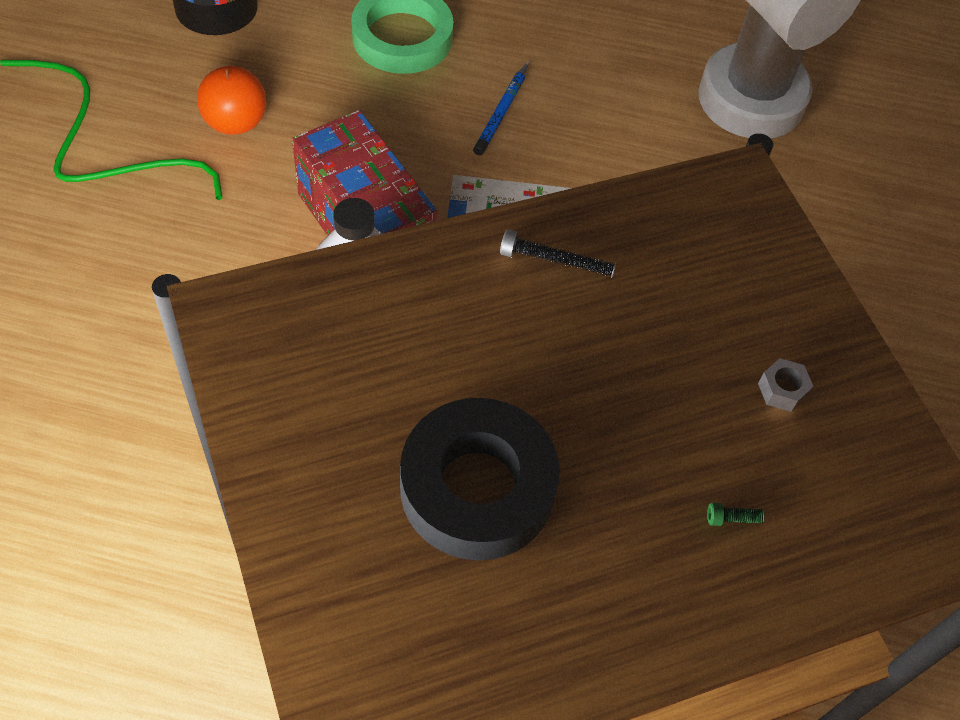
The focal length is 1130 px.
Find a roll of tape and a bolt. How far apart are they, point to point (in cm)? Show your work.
Roll of tape: pixel (460, 516), depth ≈ 44.5 cm
Bolt: pixel (551, 254), depth ≈ 52.9 cm
Difference in the image plane ≈ 11.8 cm
Depth difference = 52.9 - 44.5 = 8.4 cm
Total distance = √(difference in the image plane² + depth difference²) = √(11.8² + 8.4²) = 14.5 cm
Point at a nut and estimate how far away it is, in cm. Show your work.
Pixel: (789, 375)
Edges: (766, 402), (804, 367)
Apparent size = √((804 - 766)² + (402 - 367)²) = 52 px
Actual size ≈ 2.4 cm
Depth = focal length × actual size / apparent size = 1130 × 2.4 / 52 = 52.2 cm
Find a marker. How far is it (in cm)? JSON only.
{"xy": [500, 111], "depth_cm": 115.5}
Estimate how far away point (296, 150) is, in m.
1.03
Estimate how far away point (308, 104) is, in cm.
115.9
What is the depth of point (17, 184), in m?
1.08
